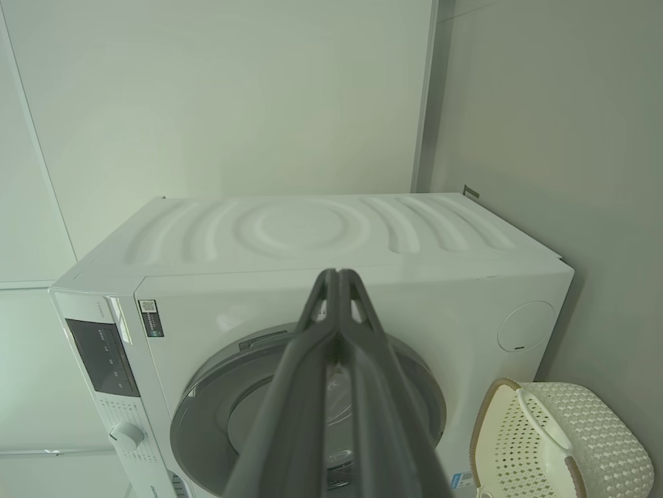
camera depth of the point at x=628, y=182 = 0.469 metres
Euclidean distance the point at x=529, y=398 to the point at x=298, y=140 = 0.867 metres
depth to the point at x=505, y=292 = 0.548 metres
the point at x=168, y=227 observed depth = 0.673 metres
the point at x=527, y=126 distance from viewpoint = 0.674 metres
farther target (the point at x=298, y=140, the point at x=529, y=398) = the point at x=298, y=140
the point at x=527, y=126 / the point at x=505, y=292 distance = 0.344 metres
